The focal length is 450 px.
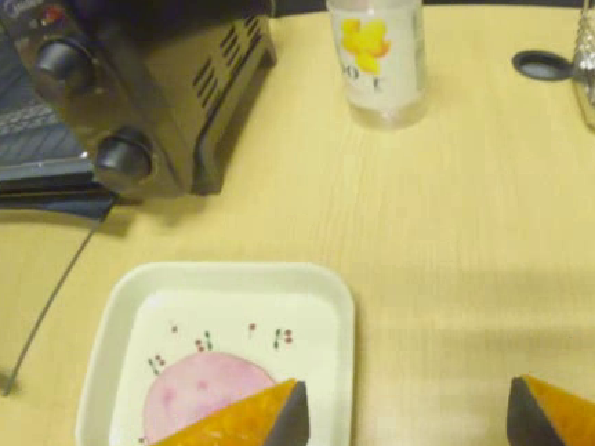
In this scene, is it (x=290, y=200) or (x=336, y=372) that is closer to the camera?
(x=336, y=372)

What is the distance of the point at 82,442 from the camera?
17.8 cm

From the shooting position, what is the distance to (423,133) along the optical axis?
28.1 cm

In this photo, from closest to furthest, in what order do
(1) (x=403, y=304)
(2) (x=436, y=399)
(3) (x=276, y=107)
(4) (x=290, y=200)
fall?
(2) (x=436, y=399) → (1) (x=403, y=304) → (4) (x=290, y=200) → (3) (x=276, y=107)

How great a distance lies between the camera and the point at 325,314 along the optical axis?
20.9 cm

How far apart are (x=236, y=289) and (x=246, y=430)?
120 mm

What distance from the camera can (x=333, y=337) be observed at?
20.0 centimetres

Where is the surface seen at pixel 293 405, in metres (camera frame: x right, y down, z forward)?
(-0.004, 0.064, 0.129)

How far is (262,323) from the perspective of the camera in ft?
0.70

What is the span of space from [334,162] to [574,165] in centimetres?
15.2

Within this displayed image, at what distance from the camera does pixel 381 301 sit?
208mm

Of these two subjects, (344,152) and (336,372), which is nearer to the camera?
(336,372)

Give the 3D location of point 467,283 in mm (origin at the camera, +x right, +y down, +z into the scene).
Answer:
(80, 34, 203)

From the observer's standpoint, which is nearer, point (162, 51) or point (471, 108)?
point (162, 51)

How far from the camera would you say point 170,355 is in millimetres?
214

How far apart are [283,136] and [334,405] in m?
0.21

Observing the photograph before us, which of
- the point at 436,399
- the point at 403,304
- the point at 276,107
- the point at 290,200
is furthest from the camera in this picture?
the point at 276,107

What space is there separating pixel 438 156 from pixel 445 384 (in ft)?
0.51

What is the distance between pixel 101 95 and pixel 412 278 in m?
0.19

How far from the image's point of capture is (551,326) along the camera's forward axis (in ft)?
0.58

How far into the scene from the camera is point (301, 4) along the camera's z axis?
1.788 feet

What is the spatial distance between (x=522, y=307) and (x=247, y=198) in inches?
6.84

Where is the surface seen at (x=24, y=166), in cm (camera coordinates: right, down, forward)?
(-23.6, -5.1, 32.0)
